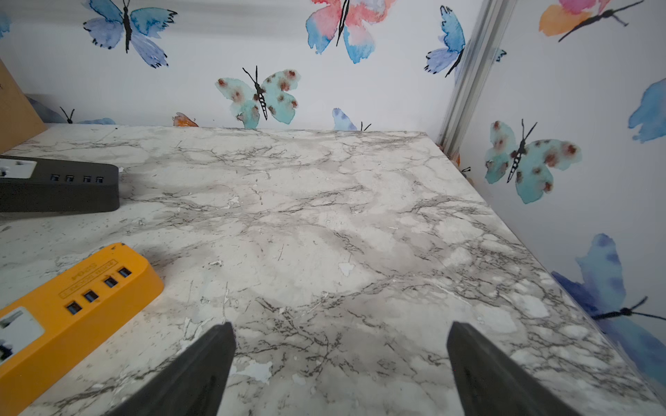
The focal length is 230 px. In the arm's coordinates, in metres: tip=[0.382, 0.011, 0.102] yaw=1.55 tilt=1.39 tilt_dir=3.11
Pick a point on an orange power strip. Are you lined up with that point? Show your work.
Orange power strip: pixel (61, 321)
Where the gripper would land if lowered vertically: (324, 413)
Error right in the image ≈ -0.174 m
Error up in the image ≈ 0.032 m
Image right, in the arm's axes = (cos(yaw), sin(yaw)) = (cos(1.55), sin(1.55)) = (0.021, 1.000)
Image up, in the arm's axes = (-sin(yaw), cos(yaw)) = (-1.000, 0.021)
Move = error right * image right + error up * image up = -0.174 * (0.021, 1.000) + 0.032 * (-1.000, 0.021) = (-0.036, -0.173) m
New position = tip + move = (0.382, 0.011) + (-0.036, -0.173) = (0.346, -0.162) m
Distance to move = sqrt((-0.036)^2 + (-0.173)^2) = 0.177 m
Lined up (within 0.02 m)? 0.177 >= 0.02, so no
